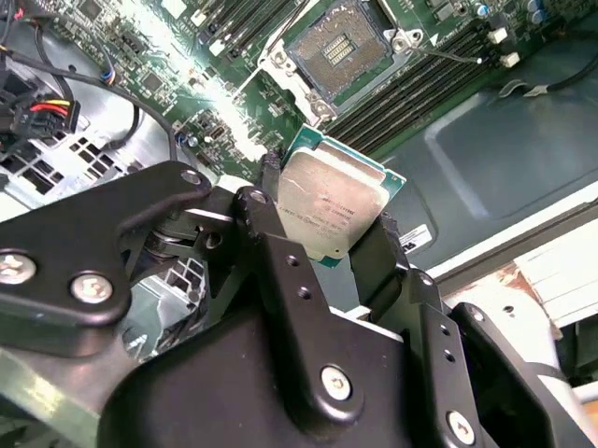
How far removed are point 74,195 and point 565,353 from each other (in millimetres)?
589

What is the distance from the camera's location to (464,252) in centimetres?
17.9

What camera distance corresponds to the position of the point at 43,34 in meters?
0.27

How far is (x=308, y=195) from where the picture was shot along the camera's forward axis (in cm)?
14.4

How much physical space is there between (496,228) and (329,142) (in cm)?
10.6

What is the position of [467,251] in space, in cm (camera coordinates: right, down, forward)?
(8.2, 1.5, 17.9)

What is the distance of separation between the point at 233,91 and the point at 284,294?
23.9cm

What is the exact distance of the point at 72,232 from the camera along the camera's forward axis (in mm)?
71

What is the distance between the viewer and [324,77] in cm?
27.1

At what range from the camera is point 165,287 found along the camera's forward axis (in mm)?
296

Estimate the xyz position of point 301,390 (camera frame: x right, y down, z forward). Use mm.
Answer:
(1, 28, 61)

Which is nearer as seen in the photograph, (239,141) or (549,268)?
(239,141)

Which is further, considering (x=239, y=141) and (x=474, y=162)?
(x=239, y=141)

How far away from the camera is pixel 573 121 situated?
204mm

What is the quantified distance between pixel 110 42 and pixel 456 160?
0.844ft

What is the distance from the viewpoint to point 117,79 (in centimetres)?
27.9

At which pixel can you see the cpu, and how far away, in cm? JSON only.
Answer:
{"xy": [328, 210], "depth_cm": 14.8}

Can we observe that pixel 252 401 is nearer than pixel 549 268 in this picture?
Yes
